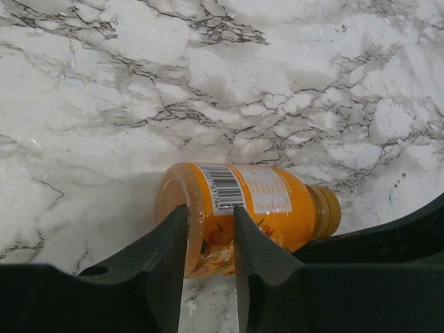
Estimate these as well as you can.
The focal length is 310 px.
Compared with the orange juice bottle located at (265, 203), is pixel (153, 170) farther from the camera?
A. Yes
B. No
A
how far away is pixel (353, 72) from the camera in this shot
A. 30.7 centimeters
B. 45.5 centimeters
A
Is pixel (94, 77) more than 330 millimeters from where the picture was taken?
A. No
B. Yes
A
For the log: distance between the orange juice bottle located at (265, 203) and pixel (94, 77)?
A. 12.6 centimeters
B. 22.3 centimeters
A
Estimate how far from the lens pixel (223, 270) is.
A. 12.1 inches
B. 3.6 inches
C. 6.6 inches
C
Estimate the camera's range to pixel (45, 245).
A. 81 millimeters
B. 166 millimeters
B
